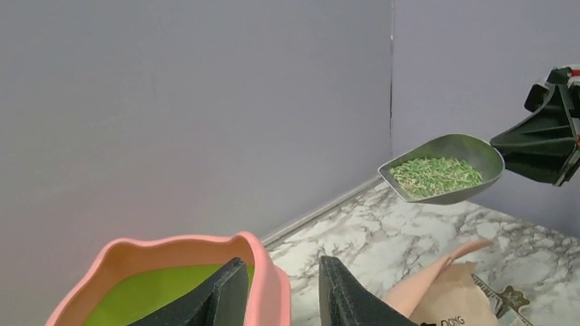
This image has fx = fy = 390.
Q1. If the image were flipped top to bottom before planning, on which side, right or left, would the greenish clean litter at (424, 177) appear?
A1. Right

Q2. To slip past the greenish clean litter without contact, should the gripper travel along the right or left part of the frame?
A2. Left

